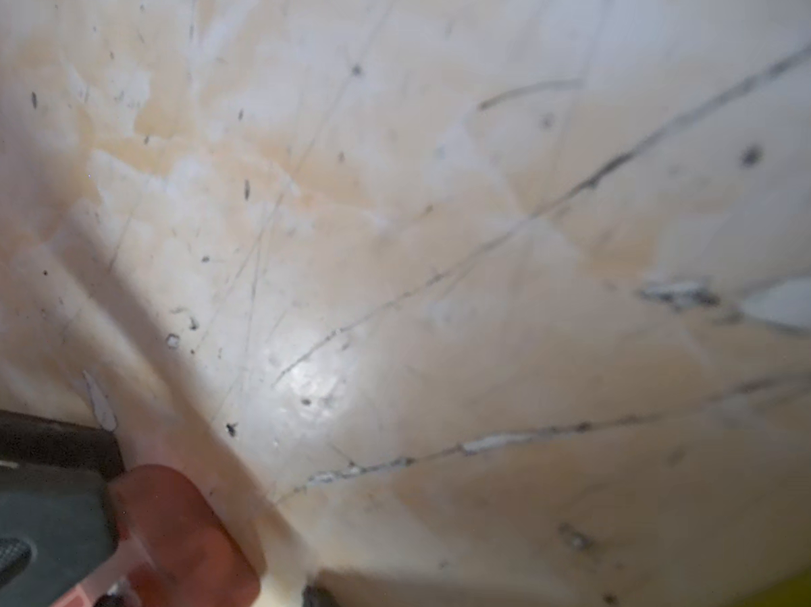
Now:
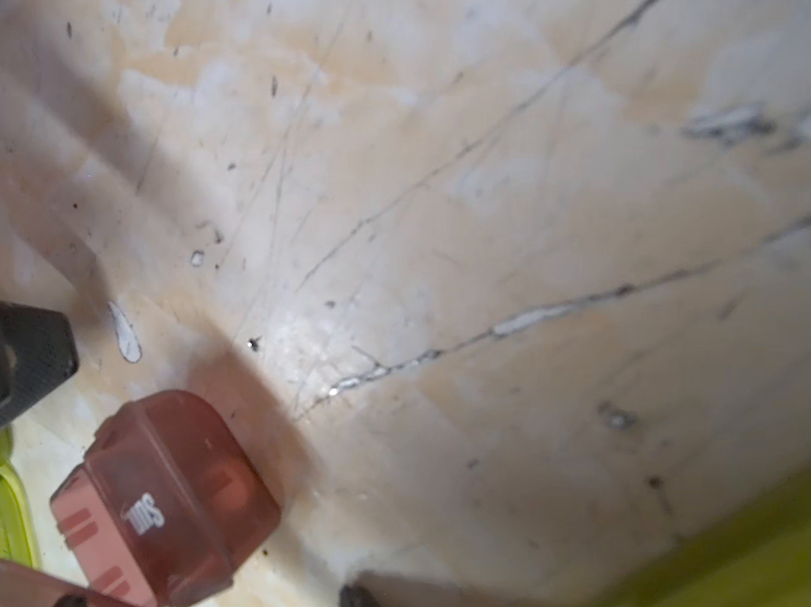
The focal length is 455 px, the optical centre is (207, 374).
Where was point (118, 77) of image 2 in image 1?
[87, 155]
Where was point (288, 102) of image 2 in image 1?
[261, 207]
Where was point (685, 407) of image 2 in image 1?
[637, 536]
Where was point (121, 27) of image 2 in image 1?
[89, 107]
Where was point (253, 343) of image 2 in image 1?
[230, 428]
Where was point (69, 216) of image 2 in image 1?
[39, 282]
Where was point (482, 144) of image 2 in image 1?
[451, 275]
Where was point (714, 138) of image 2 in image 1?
[664, 302]
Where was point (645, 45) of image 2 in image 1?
[603, 208]
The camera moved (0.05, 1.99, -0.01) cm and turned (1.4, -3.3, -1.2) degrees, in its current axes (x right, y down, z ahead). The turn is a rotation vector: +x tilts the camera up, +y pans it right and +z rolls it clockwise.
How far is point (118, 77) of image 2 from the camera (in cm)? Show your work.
Match in image 1: (87, 155)
Lens distortion: small, but non-square pixels can throw off triangulation
Estimated depth ≈ 10.5 cm
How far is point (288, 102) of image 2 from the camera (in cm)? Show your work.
Match in image 1: (261, 207)
Lens distortion: small, but non-square pixels can throw off triangulation
Estimated depth ≈ 8.2 cm
